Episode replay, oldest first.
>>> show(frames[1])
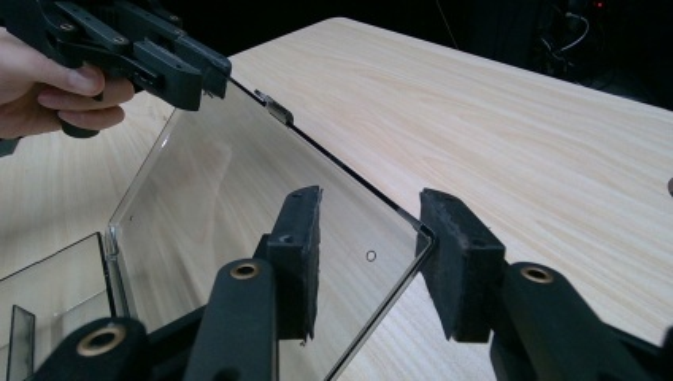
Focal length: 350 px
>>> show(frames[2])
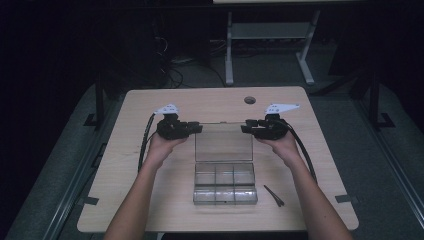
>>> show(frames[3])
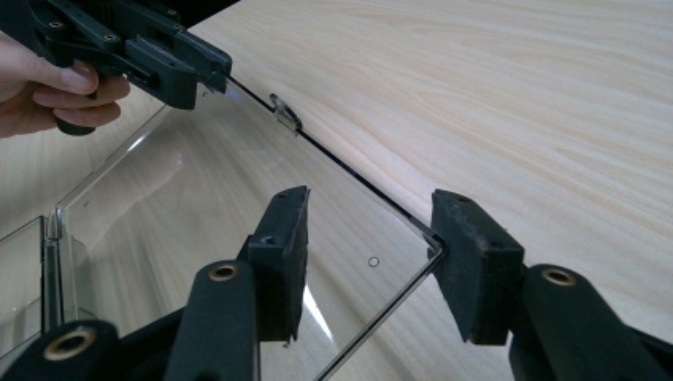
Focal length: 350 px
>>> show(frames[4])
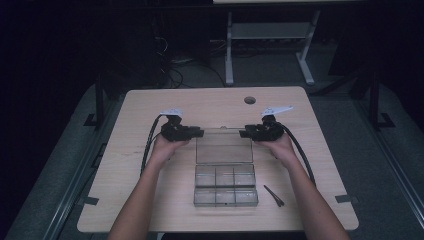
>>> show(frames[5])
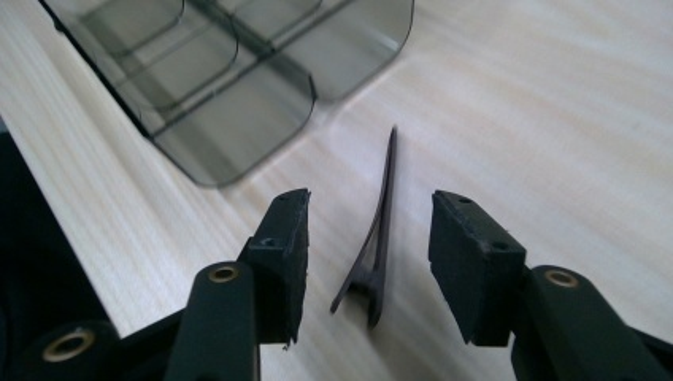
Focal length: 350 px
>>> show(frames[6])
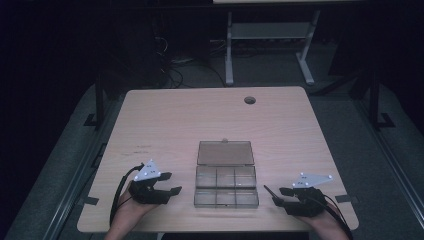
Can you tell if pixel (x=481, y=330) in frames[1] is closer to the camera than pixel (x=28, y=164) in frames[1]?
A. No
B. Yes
B
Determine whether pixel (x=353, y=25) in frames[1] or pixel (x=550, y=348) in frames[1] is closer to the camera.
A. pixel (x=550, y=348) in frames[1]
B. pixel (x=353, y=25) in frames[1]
A
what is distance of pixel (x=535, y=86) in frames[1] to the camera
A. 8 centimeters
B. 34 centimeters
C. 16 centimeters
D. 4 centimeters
B
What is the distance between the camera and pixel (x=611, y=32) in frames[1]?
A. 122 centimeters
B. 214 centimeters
A
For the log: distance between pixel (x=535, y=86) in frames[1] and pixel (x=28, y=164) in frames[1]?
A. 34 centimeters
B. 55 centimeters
B
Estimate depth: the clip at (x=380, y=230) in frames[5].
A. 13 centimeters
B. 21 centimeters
A
